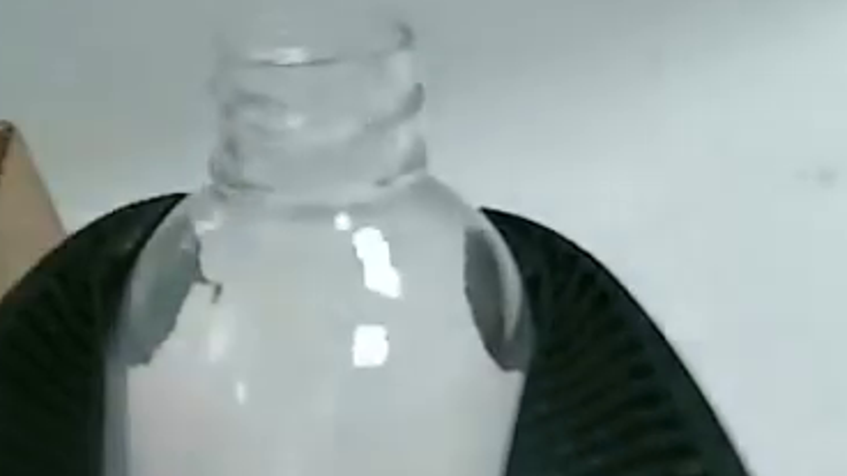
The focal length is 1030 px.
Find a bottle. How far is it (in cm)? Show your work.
Pixel: (376, 454)
Endpoints: (116, 344), (530, 344)
Span in pixels = 530 - 116 = 414 px
Real span ≈ 4.4 cm
Depth = focal length × real span / span in pixels = 1030 × 4.4 / 414 = 10.9 cm
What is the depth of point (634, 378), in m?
0.103
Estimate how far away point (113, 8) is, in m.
0.406
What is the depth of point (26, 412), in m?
0.097
